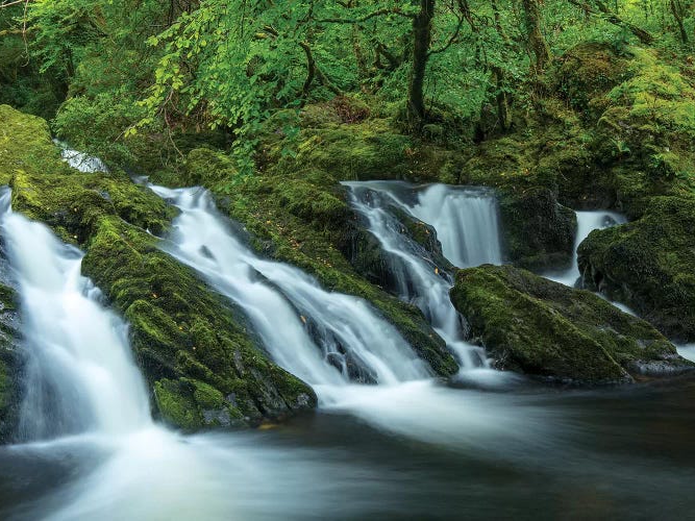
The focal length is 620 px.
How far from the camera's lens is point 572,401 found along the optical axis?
5439 mm

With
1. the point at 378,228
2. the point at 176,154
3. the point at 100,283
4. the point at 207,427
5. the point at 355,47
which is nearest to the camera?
the point at 207,427

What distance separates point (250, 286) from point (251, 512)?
3636 millimetres

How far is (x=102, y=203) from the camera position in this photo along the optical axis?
7.51 metres

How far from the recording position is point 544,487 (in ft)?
12.0

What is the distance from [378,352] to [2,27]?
59.3 feet

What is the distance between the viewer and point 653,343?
672cm

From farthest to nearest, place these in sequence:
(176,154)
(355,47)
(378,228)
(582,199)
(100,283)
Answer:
1. (355,47)
2. (176,154)
3. (582,199)
4. (378,228)
5. (100,283)

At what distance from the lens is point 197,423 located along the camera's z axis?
461 centimetres

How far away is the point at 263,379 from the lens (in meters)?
5.16

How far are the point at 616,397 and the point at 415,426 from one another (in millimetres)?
1950

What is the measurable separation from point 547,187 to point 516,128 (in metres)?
2.10

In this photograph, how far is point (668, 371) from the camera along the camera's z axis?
633cm

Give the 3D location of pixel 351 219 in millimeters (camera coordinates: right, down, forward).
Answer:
(57, -581, 8674)

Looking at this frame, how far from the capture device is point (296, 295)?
6917mm

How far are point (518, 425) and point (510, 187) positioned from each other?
20.6 ft

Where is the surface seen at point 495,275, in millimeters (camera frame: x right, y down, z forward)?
(1708, 174, 7141)

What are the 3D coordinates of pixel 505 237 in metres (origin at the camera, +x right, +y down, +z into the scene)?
(2.58, -0.38, 10.09)

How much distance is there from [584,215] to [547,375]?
493 cm

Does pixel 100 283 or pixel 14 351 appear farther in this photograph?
pixel 100 283

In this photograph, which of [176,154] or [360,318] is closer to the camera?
[360,318]

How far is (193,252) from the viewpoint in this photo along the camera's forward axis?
771 centimetres

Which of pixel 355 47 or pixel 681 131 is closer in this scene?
pixel 681 131
